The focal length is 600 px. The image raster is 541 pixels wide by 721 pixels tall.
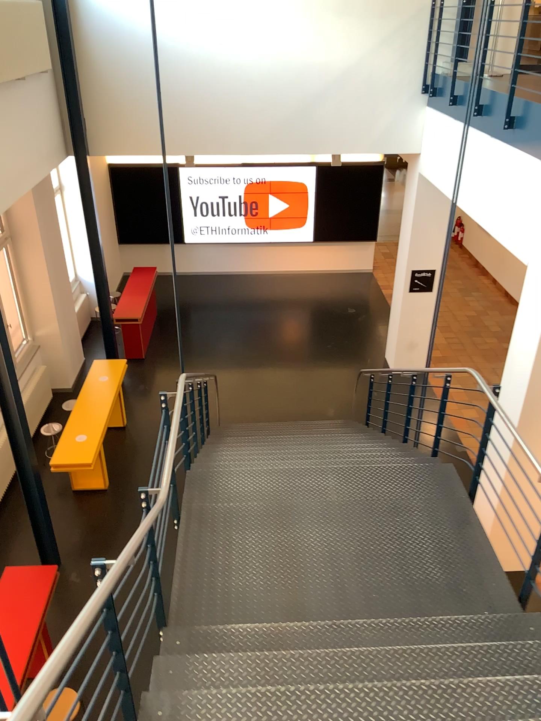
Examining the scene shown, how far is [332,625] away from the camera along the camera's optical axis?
333cm

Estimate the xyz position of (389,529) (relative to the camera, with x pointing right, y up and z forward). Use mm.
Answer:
(840, -1244, 4207)

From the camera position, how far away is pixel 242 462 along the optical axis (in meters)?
4.90

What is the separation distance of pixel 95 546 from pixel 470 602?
2.38 m

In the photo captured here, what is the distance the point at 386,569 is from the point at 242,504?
3.74ft

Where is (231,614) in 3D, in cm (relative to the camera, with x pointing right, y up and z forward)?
(-23, -154, 353)

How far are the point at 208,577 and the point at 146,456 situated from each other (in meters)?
0.89

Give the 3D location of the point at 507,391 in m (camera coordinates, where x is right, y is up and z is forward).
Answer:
(1.48, -0.24, 3.72)

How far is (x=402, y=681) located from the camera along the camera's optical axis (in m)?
2.77

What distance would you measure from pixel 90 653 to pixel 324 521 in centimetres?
245

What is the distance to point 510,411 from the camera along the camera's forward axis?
12.0ft

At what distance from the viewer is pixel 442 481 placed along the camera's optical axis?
15.2 ft

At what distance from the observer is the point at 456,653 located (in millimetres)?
3043

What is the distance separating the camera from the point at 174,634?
324 cm

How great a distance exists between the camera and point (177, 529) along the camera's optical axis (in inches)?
165

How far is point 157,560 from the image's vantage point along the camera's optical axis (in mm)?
3365
